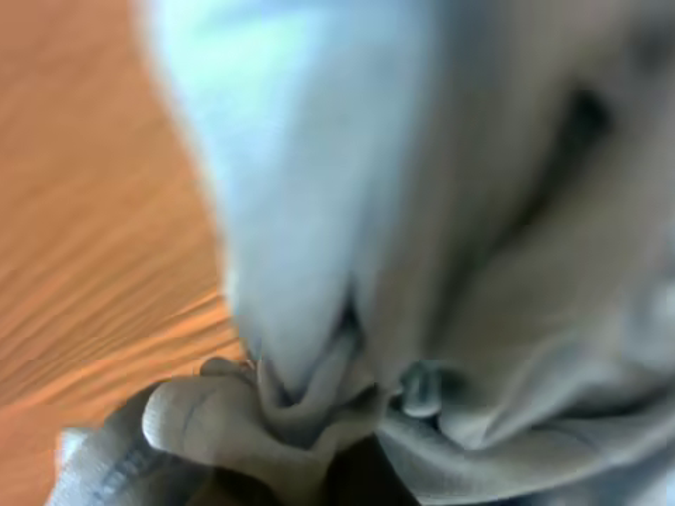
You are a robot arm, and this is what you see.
Given the spot at pixel <187, 252> and the spot at pixel <647, 295>, the farther one from the lens is the spot at pixel <187, 252>.
Depth comparison of the spot at pixel <42, 411> and the spot at pixel <168, 104>: the farther is the spot at pixel <42, 411>.
Relative to the camera, the spot at pixel <165, 255> sits at a depth of 18.4 centimeters.
From the viewpoint of this photo, the spot at pixel <184, 193> is 17.2 centimeters away.
